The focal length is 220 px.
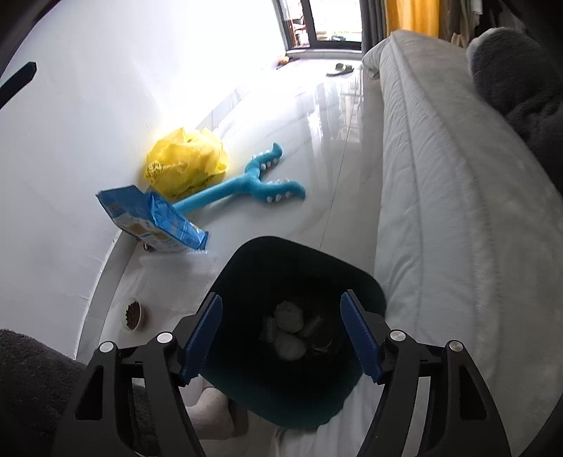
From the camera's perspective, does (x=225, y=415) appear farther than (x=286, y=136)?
No

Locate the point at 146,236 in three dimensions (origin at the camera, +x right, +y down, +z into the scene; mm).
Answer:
(-385, -3, 536)

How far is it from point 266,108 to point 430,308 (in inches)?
46.72

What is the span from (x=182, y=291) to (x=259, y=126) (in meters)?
0.794

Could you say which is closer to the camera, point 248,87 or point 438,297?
point 438,297

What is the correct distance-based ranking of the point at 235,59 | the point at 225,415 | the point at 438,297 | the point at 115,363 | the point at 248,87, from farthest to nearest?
the point at 248,87 > the point at 235,59 > the point at 225,415 > the point at 438,297 > the point at 115,363

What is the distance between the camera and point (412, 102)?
0.793 ft

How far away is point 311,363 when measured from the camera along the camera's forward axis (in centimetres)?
41.8

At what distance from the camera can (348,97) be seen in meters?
0.946

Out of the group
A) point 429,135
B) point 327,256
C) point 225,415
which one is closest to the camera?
point 429,135

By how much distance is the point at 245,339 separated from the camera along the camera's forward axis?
410 mm

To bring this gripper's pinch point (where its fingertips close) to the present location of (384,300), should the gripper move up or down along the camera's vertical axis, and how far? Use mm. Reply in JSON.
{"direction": "down", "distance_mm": 37}

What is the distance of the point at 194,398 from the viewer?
44.3 centimetres

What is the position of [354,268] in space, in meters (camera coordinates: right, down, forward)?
(0.090, 0.038, 0.252)

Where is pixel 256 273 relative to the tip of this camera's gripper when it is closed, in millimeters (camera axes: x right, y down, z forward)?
(-39, 19, 197)

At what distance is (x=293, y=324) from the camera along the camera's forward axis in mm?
456

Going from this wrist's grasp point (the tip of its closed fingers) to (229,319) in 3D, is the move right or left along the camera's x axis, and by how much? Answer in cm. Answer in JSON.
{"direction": "left", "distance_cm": 8.7}

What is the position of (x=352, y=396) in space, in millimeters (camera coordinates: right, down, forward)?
(74, 167, 173)

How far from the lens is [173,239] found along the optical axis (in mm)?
531

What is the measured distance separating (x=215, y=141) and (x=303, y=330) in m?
0.792

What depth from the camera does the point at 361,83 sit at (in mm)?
1021

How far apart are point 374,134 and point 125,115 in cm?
98.7

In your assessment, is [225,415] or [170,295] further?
[170,295]

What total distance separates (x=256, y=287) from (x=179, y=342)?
29.9 cm

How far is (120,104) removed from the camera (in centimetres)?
49.8

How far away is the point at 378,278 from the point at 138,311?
0.717 metres

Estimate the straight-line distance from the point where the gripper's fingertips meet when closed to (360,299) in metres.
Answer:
0.151
